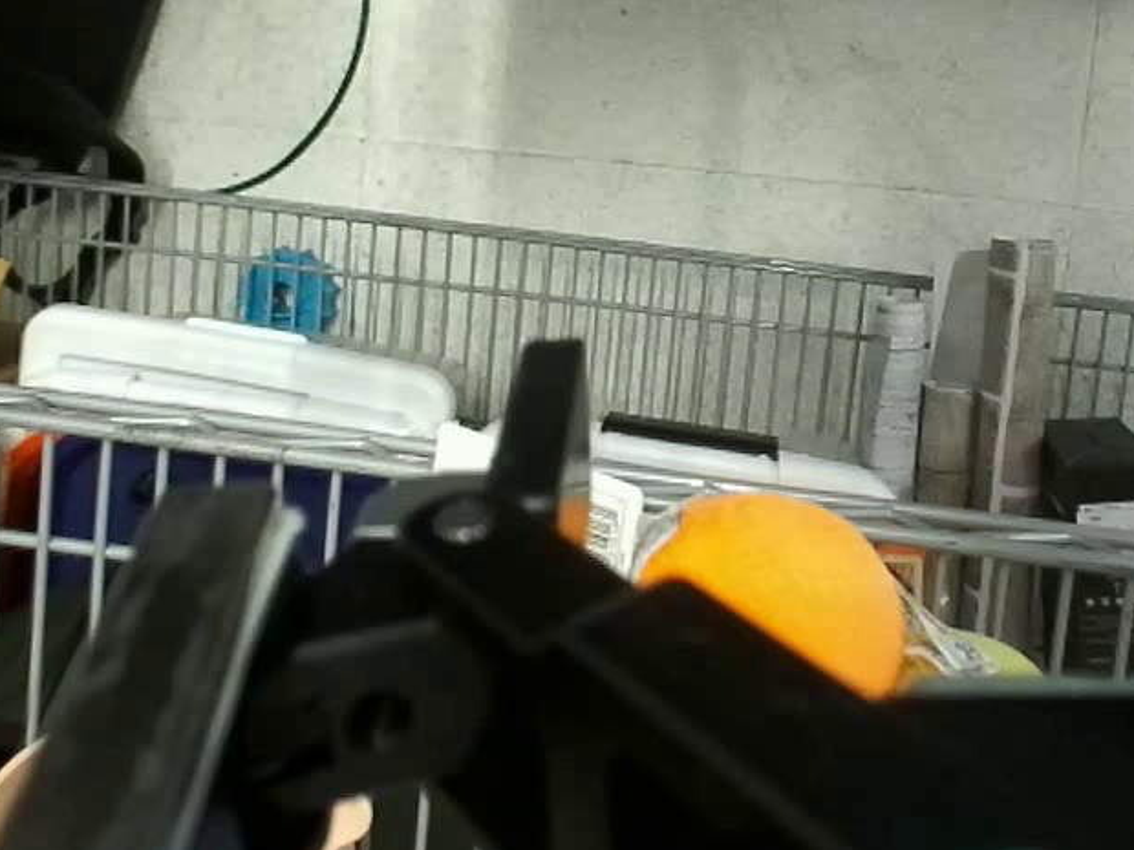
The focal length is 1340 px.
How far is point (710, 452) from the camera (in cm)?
86.0
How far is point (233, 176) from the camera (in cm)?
119.5
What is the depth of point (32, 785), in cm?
8.5
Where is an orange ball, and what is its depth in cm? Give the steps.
Pixel: (765, 551)
Opposite edges: (678, 519), (904, 631)
Size in pixels = √((904 − 678)² + (631 − 519)²) = 252 px
Actual size ≈ 7.1 cm
Depth = focal length × actual size ÷ size in pixels = 1340 × 7.1 ÷ 252 = 37.8 cm
